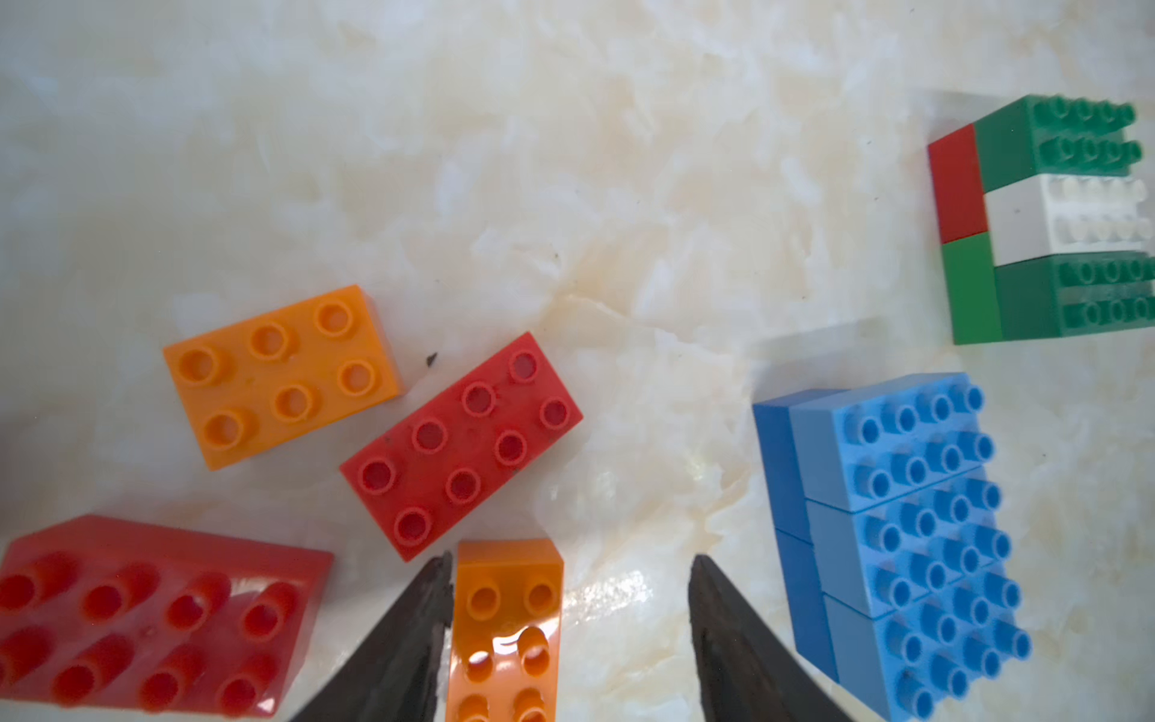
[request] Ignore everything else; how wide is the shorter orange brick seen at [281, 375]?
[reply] 3.1 centimetres
